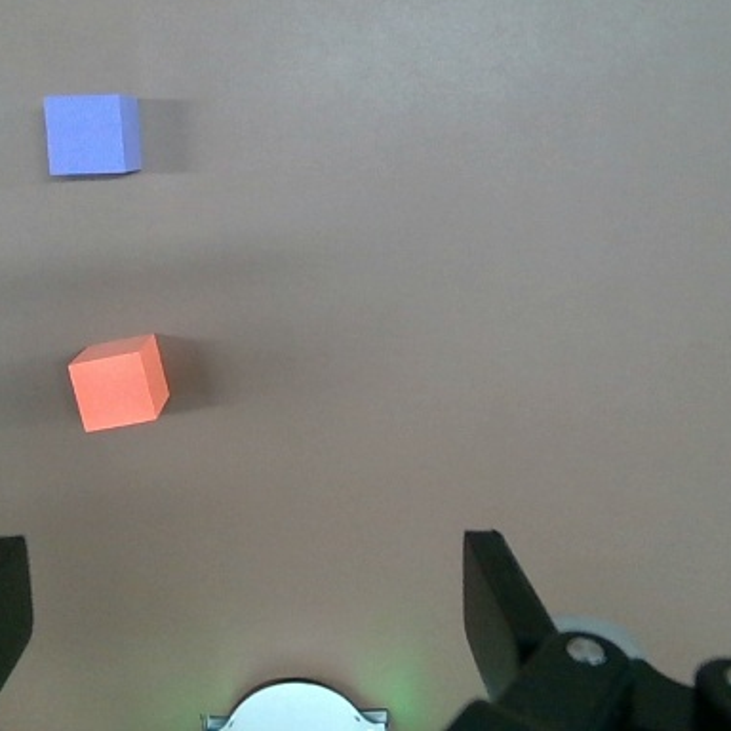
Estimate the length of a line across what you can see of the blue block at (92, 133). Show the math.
Physical size: about 6.0 cm
Edge pixels: (91, 96), (94, 174)
Size in the image = sqrt((94 - 91)^2 + (174 - 96)^2) = 78 px
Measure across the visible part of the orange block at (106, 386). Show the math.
Physical size: about 7.6 cm
Edge pixels: (74, 394), (163, 374)
Size in the image = sqrt((163 - 74)^2 + (394 - 374)^2) = 91 px
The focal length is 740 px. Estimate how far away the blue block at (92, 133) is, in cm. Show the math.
Distance = focal length * physical size / size in the image = 740 * 6.0 / 78 = 56.9 cm
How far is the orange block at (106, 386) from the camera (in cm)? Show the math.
Distance = focal length * physical size / size in the image = 740 * 7.6 / 91 = 61.8 cm
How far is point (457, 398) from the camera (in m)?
0.674
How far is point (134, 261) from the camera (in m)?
0.653
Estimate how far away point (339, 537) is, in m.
0.706
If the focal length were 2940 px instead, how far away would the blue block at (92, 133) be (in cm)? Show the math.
Distance = focal length * physical size / size in the image = 2940 * 6.0 / 78 = 226.2 cm
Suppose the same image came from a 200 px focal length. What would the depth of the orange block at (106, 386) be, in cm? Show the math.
Distance = focal length * physical size / size in the image = 200 * 7.6 / 91 = 16.7 cm
